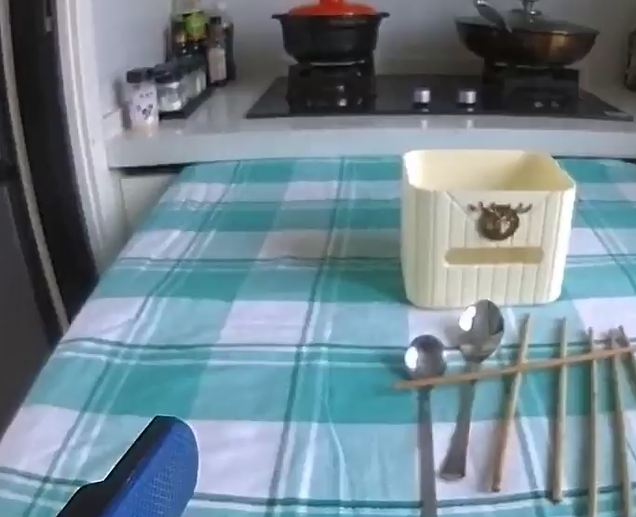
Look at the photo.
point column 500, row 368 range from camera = 46 cm.
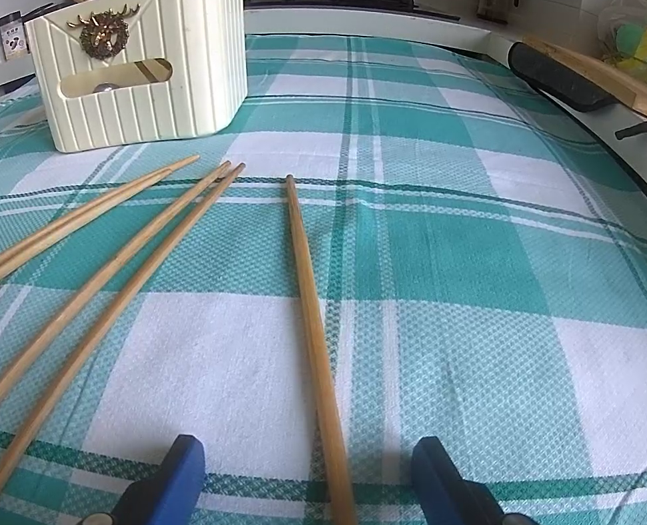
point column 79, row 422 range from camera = 12 cm.
